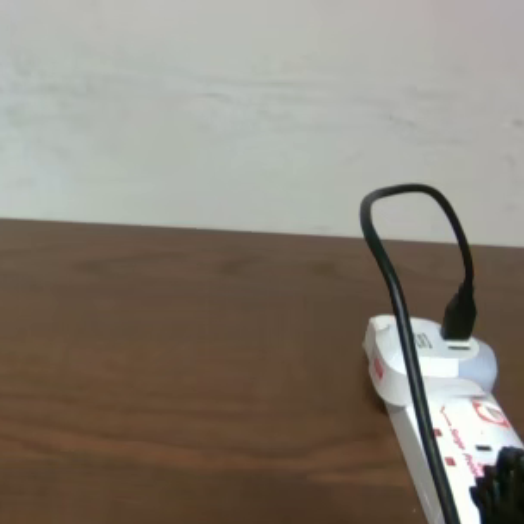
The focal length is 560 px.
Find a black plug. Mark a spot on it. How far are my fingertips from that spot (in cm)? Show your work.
Where the fingertips would meet: pixel (190, 513), depth ~ 9.5 cm
Black plug: pixel (459, 321), depth ~ 33.7 cm
Ahead = object depth - fingertip depth = 33.7 - 9.5 = 24.2 cm
Right of the fingertips ~ 16.2 cm
Down from the fingertips ~ -2.6 cm
Distance = sqrt(ahead**2 + right**2 + down**2) = sqrt(24.2**2 + 16.2**2 + (-2.6)**2) = 29.2 cm
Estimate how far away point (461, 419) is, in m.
0.318
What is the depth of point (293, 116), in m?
0.552
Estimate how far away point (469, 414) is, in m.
0.322
